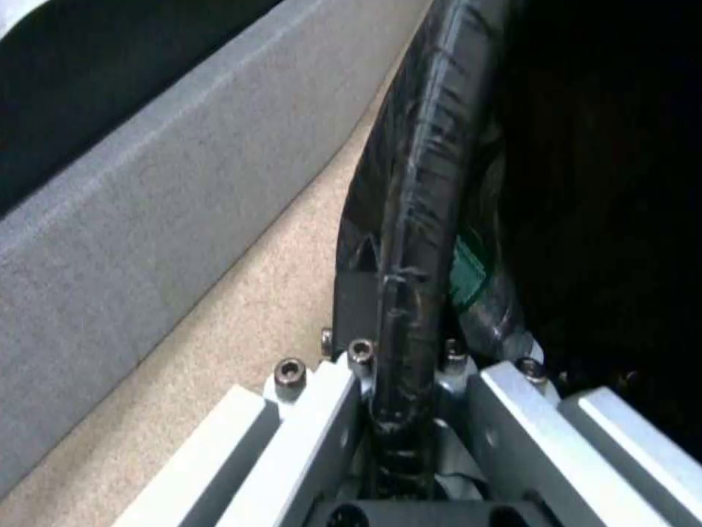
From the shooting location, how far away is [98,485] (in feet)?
1.130

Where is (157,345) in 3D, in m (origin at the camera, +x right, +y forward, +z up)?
(-0.228, 0.420, -0.072)

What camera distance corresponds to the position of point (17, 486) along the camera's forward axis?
13.82 inches

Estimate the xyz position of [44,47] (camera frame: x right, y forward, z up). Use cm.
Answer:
(-23.2, 26.9, 12.3)

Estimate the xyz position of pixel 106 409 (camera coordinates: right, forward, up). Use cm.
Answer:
(-26.5, 38.5, -11.9)

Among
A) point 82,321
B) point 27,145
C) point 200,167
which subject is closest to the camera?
point 27,145

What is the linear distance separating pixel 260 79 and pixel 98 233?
8.44 inches

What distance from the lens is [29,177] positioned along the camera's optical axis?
0.294 meters

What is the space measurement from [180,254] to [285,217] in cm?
15.4

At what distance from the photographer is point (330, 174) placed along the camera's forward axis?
55.7 cm

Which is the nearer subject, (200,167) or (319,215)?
(200,167)

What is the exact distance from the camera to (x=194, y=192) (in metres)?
0.398

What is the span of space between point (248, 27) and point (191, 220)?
0.191m

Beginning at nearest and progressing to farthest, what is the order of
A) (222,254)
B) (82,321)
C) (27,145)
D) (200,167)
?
(27,145) < (82,321) < (200,167) < (222,254)

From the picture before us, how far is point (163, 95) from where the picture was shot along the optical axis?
0.366 meters

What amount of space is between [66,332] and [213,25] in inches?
11.02

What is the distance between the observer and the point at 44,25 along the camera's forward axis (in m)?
0.263

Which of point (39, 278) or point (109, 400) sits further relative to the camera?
point (109, 400)

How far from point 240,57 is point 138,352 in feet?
0.907

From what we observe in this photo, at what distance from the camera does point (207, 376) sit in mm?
392

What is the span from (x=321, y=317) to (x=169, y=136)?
0.701ft

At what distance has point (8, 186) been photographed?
0.939 feet

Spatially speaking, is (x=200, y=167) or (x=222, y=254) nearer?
(x=200, y=167)
